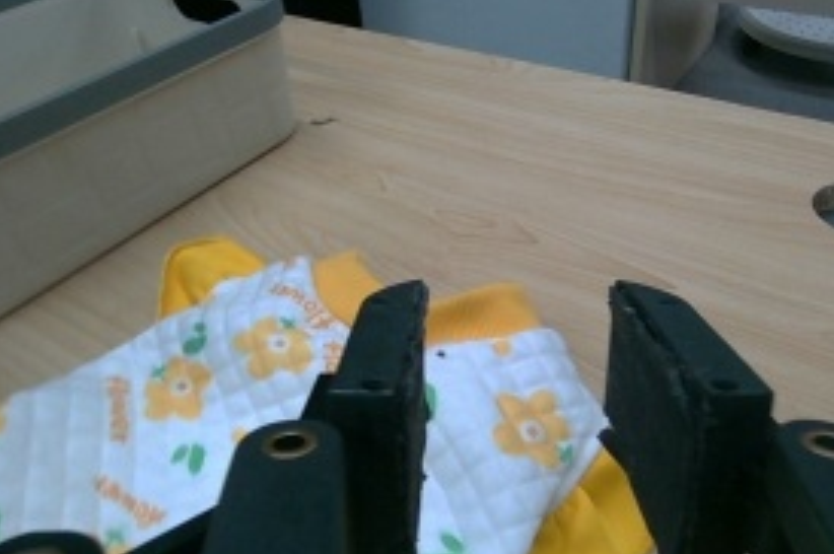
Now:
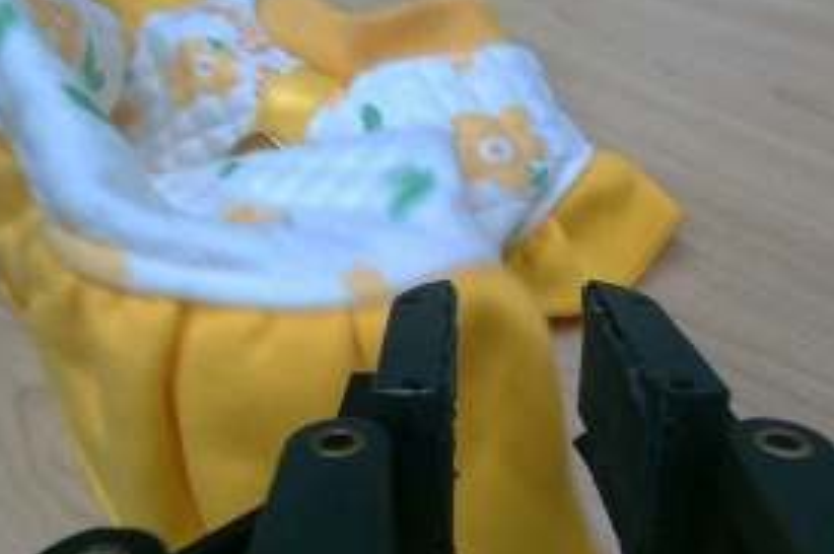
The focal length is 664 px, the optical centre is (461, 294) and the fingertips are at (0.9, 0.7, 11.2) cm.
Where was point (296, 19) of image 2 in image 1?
[348, 289]
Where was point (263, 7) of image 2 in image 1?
[318, 277]
